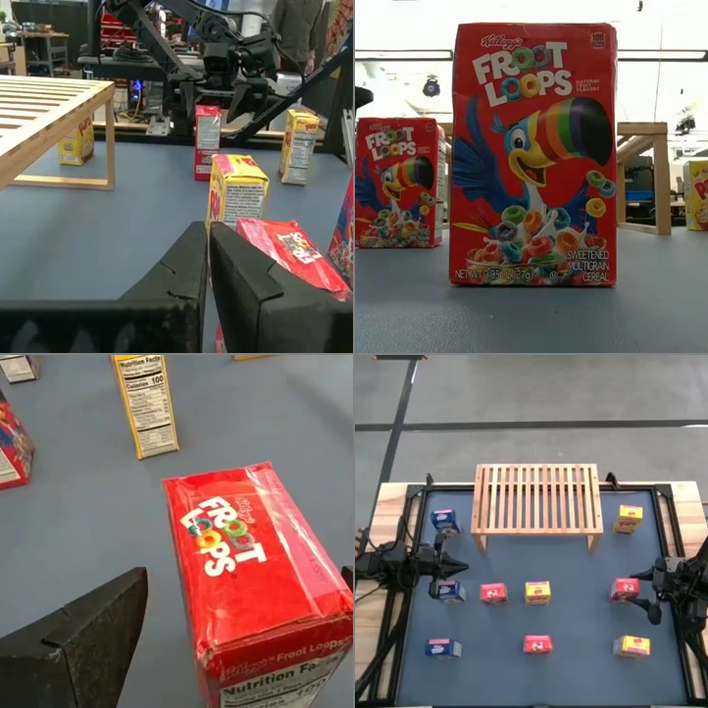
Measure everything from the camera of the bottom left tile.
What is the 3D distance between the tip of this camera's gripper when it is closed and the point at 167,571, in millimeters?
133

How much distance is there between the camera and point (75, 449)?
13.36 inches

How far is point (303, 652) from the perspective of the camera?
7.3 cm

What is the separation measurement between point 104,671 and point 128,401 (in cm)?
23.3

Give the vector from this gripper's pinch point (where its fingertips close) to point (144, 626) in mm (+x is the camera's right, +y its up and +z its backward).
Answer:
(-46, -43, -105)

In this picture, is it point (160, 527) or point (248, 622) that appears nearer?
point (248, 622)

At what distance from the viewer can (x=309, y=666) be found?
7.9cm

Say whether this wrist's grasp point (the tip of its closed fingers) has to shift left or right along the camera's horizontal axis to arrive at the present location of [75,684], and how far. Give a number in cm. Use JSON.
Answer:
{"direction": "left", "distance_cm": 4.6}

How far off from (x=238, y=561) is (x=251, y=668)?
26 mm

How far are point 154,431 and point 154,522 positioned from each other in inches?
3.39

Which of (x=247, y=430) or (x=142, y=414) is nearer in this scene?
(x=142, y=414)

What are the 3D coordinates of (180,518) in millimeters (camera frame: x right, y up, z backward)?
(2, 4, -93)

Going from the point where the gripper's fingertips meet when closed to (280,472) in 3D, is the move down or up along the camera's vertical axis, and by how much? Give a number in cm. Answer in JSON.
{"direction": "up", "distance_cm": 7.3}

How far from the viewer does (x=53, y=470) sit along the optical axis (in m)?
0.322

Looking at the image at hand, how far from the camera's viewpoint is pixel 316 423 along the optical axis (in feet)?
1.071

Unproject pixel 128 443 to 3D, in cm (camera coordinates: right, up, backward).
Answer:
(-4.8, 9.0, -33.7)

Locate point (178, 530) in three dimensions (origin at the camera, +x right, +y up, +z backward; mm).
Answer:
(1, 0, -91)

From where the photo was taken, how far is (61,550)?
0.851ft

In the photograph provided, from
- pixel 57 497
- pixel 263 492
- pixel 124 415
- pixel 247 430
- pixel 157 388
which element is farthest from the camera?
pixel 124 415

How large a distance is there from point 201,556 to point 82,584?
6.78 inches

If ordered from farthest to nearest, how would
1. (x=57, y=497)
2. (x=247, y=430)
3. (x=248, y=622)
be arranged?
(x=247, y=430)
(x=57, y=497)
(x=248, y=622)

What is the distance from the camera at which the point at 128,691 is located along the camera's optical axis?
188mm

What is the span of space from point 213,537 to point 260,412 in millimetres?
307

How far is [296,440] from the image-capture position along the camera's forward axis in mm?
312

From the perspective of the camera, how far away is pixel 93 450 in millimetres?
335

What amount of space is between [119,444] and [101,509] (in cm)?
8.9

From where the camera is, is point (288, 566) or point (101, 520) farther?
point (101, 520)
